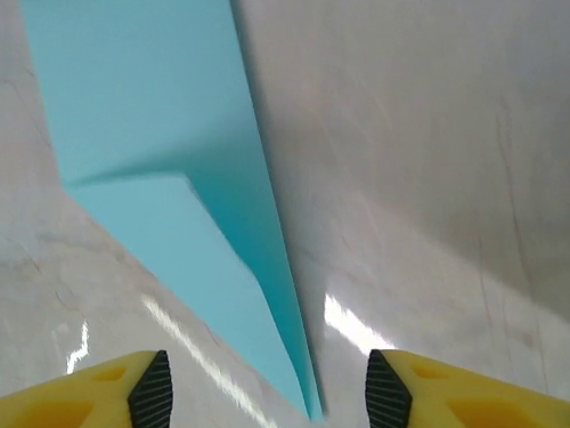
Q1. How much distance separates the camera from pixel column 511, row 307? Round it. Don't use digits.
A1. eleven centimetres

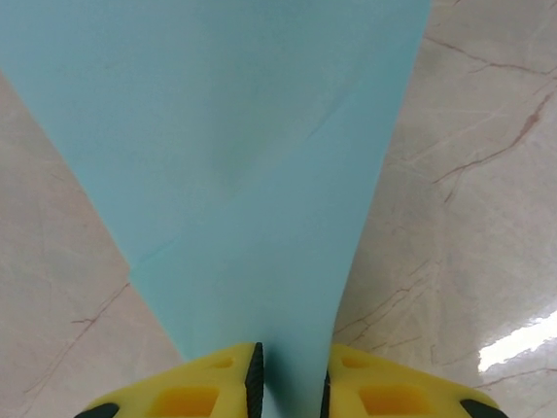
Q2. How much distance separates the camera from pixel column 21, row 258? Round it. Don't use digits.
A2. twelve centimetres

